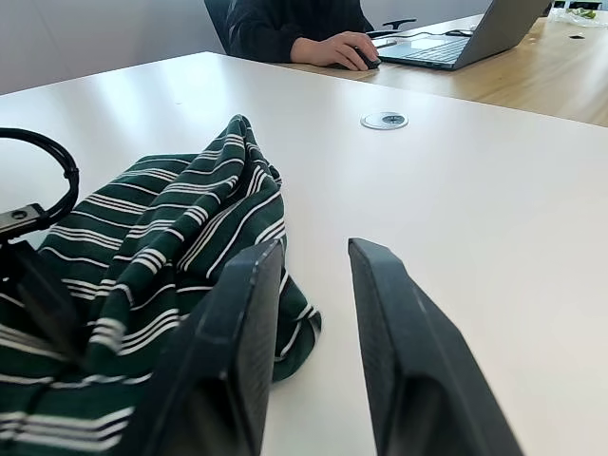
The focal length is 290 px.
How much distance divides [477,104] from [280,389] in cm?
44.0

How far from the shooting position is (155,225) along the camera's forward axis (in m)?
0.195

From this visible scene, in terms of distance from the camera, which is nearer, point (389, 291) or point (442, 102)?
point (389, 291)

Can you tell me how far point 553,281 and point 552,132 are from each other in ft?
0.794

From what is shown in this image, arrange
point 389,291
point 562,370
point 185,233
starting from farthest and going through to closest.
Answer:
point 185,233 → point 562,370 → point 389,291

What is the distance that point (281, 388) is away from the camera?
13.6 cm

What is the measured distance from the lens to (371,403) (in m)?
0.073

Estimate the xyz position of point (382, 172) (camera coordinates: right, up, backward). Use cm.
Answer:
(7.1, 6.8, -28.1)

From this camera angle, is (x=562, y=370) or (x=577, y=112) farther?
(x=577, y=112)

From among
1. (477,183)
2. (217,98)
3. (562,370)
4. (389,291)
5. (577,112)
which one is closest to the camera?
(389,291)

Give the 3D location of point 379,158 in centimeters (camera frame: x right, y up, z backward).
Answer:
(7.4, 8.9, -30.4)

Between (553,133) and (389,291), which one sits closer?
(389,291)

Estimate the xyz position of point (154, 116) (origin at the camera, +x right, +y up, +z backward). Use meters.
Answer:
(-0.251, 0.204, -0.467)

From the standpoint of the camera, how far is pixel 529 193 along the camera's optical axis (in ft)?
0.777

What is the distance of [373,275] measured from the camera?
0.240ft

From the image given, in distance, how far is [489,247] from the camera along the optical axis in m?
0.195

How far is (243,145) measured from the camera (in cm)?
25.3

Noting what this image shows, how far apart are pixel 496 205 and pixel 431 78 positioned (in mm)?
425

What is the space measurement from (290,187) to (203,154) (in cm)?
8.1

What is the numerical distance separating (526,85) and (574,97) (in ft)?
0.256

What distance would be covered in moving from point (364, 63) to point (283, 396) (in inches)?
27.44

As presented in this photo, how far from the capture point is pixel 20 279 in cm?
15.1

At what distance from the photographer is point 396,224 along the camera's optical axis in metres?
0.220
